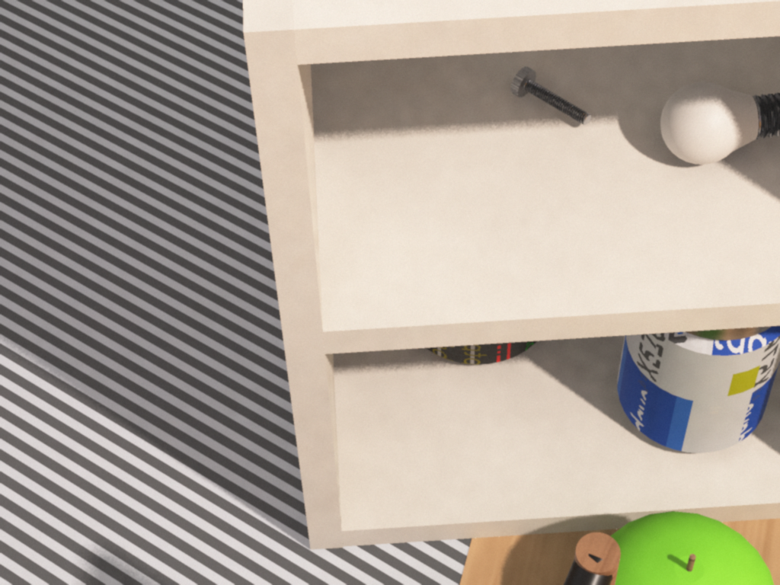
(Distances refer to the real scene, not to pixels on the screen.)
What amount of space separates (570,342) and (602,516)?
90mm

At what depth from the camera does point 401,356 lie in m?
0.775

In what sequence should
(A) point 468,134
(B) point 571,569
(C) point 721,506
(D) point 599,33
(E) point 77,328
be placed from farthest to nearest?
(E) point 77,328
(C) point 721,506
(A) point 468,134
(D) point 599,33
(B) point 571,569

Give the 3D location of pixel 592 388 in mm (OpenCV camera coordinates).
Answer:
(92, 44, 763)

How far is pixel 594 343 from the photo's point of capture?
77.7 cm

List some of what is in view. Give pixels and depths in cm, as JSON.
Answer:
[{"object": "bulb", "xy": [716, 121], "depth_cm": 61.8}]

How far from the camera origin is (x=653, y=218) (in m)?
0.627

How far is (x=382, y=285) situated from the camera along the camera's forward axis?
2.006 ft

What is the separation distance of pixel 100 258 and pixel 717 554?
0.347 metres

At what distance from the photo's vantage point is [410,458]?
74.3cm

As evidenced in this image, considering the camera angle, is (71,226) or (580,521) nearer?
(580,521)

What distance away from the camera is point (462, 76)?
0.671 meters

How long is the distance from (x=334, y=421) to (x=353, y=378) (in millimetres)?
54

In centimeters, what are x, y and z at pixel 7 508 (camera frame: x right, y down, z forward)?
(-17.1, 9.7, 75.0)

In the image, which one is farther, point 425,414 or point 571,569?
point 425,414

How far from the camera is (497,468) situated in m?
0.740

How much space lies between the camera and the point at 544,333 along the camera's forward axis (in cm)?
60.9

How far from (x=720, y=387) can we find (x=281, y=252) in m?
0.224
